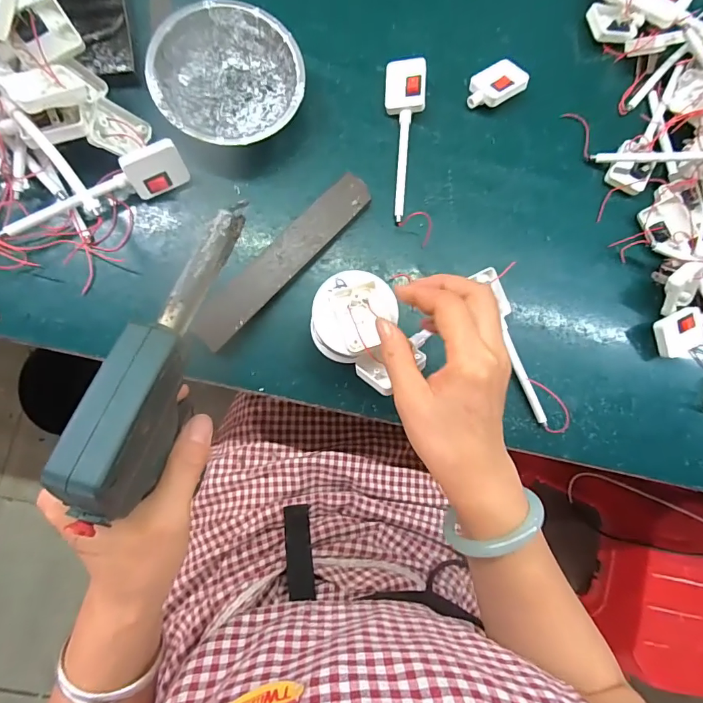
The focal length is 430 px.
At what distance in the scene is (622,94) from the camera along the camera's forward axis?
446 mm

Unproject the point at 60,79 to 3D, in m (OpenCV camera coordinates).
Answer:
(-0.218, -0.204, 0.320)

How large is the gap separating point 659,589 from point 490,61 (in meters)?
0.759

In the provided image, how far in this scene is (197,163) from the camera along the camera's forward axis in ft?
1.272

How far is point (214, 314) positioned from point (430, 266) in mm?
203

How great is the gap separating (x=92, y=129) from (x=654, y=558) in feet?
2.913

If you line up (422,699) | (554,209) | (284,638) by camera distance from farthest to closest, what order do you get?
(554,209), (284,638), (422,699)

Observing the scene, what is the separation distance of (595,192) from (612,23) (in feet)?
0.570

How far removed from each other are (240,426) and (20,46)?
387mm

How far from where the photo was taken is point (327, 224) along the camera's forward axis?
380 millimetres

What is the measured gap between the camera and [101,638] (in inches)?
9.48

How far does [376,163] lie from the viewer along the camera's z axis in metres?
0.406

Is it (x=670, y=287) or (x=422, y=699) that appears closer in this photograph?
(x=422, y=699)

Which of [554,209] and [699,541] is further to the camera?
[699,541]

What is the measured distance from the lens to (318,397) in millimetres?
383

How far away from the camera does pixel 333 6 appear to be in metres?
0.417

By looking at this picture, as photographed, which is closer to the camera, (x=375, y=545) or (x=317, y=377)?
(x=317, y=377)

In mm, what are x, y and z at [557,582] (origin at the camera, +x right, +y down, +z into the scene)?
(147, 165, 304)

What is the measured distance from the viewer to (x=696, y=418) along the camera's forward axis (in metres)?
0.422

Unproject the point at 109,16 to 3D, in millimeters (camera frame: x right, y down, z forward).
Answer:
(-216, -300, 380)

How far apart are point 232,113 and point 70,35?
128mm

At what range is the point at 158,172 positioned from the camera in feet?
1.179

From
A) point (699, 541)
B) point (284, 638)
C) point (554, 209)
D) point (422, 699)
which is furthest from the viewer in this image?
point (699, 541)
